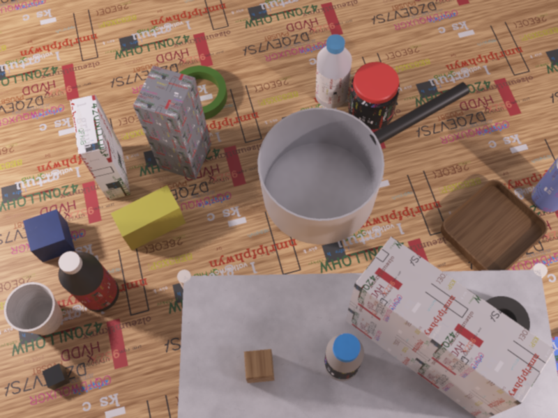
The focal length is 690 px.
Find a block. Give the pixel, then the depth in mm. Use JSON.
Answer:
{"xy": [48, 235], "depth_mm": 1124}

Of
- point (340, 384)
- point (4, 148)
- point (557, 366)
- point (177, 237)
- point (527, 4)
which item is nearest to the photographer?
point (340, 384)

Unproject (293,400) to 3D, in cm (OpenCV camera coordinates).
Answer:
(1.8, 23.4, 84.5)

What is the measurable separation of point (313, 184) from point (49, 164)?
1.548ft

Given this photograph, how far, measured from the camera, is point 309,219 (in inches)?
41.74

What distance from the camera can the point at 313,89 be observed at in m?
1.284

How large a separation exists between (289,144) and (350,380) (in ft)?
1.601

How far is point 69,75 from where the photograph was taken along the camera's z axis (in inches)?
51.59

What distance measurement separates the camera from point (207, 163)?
4.037 ft

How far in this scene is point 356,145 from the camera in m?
1.193

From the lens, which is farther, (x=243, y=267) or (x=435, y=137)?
(x=435, y=137)

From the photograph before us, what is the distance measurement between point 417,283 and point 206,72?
0.697m

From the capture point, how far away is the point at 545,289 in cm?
112.5

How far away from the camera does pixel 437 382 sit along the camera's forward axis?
820 millimetres

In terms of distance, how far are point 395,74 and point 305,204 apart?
266 millimetres

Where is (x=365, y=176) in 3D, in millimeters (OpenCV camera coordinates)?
(151, -56, 1207)

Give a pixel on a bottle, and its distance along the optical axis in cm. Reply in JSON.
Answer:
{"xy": [88, 281], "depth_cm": 102.0}

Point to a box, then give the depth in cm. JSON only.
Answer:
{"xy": [100, 147], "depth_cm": 105.1}

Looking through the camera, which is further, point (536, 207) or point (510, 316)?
point (536, 207)

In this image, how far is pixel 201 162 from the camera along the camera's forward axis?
1.222m
